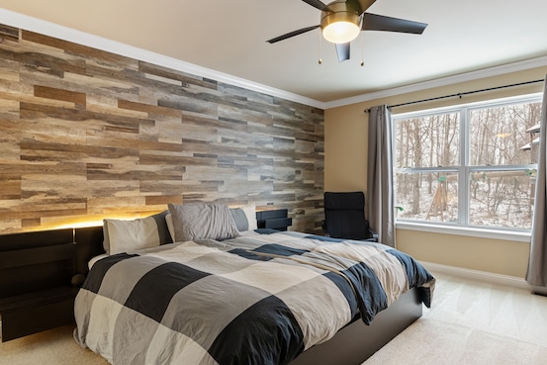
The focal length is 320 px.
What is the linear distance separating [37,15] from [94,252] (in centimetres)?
201

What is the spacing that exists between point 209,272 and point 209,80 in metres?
2.61

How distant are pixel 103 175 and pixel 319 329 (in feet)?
8.18

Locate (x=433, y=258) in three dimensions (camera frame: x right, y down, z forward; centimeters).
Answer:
(216, 103, 420)

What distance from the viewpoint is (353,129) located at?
4.99 m

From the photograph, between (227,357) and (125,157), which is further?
(125,157)

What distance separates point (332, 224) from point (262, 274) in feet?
9.27

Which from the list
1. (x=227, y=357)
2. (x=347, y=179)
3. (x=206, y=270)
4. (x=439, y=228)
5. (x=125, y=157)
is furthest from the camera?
(x=347, y=179)

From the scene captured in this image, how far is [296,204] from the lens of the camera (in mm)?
4952

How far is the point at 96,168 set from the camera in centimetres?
303

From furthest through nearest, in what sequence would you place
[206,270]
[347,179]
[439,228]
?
[347,179] > [439,228] > [206,270]

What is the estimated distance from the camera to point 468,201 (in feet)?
13.2

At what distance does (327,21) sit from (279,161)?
2.87 meters

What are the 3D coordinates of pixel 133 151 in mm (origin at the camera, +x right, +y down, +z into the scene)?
(-1421, -310, 3270)

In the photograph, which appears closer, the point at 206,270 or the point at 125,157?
the point at 206,270

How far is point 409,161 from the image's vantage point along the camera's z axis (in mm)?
4575

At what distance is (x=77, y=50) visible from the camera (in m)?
2.92

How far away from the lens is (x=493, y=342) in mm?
2301

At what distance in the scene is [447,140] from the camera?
4.22 metres

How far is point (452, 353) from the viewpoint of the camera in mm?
2166

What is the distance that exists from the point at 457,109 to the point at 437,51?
3.93ft

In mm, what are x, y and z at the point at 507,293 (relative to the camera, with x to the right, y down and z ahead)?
(2513, 1187, 3310)

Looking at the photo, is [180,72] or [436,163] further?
[436,163]
